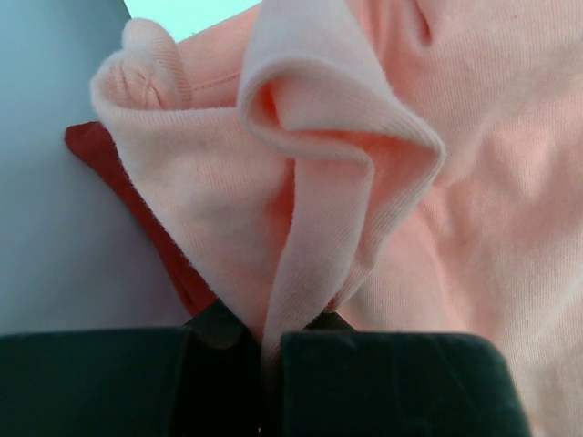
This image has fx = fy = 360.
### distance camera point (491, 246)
Close to 14.2 cm.

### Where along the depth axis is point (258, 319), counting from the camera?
8.8 cm.

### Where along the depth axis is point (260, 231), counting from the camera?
About 10.2 cm from the camera.

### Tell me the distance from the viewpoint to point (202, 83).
11.1 cm, roughly.

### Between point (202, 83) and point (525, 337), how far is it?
I get 15.5 cm.

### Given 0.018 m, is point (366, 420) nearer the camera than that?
nope

